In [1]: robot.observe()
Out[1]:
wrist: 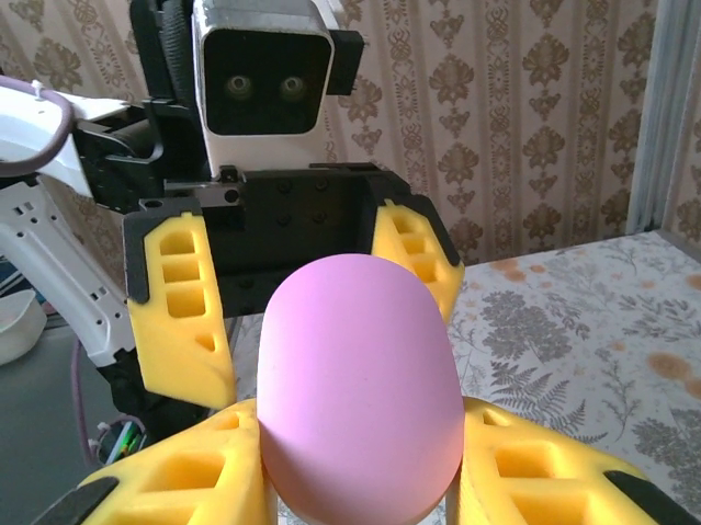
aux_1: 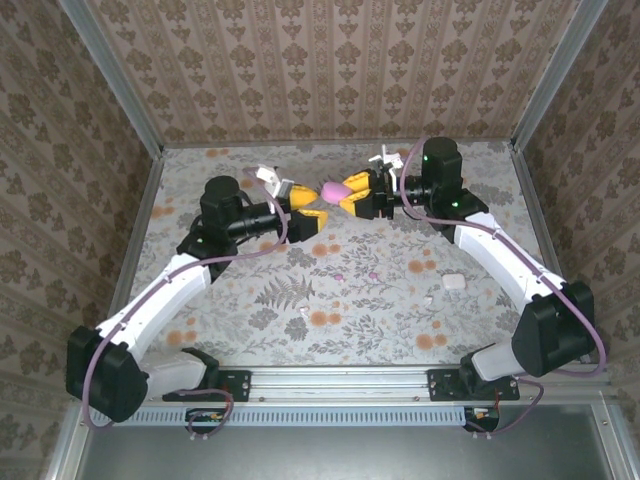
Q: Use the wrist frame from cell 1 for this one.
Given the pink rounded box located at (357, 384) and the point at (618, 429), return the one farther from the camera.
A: The point at (618, 429).
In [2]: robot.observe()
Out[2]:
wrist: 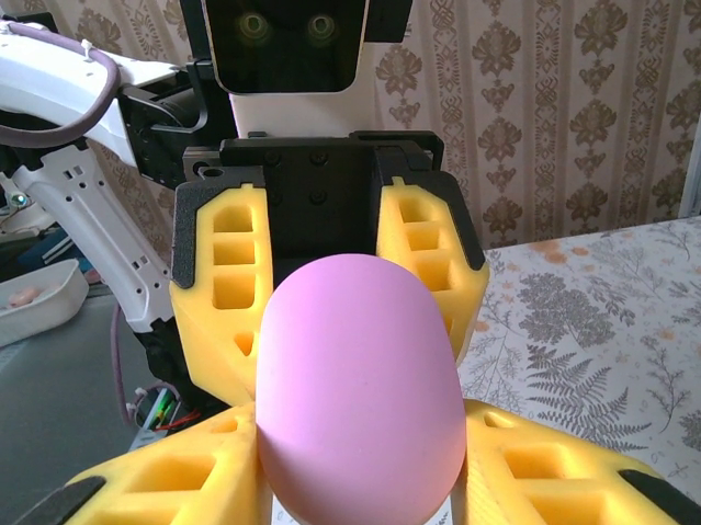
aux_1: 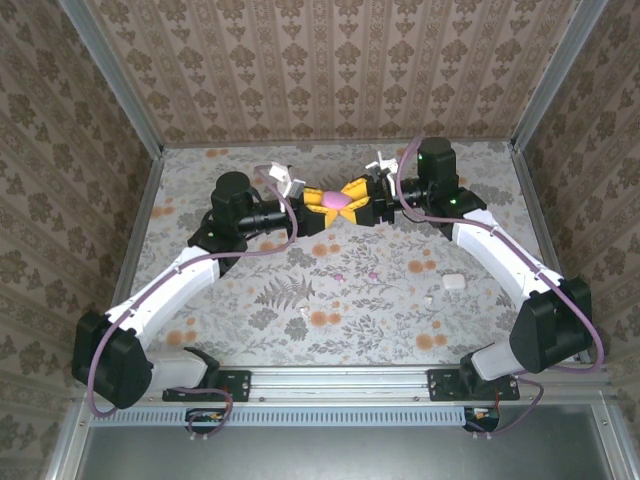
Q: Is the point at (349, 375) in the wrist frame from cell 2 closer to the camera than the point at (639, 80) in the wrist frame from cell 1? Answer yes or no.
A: Yes.
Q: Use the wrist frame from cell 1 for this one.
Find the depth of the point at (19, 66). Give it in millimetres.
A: 626 mm.
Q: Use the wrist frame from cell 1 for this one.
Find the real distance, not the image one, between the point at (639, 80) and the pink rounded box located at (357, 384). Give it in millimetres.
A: 785 mm.
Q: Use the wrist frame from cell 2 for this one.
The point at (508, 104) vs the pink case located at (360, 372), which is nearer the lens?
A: The pink case located at (360, 372).
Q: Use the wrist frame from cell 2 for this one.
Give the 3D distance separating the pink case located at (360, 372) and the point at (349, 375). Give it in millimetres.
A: 2 mm.
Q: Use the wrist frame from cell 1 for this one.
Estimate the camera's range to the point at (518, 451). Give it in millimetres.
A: 71 mm.
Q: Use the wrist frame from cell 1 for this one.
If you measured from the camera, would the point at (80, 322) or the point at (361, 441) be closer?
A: The point at (361, 441).
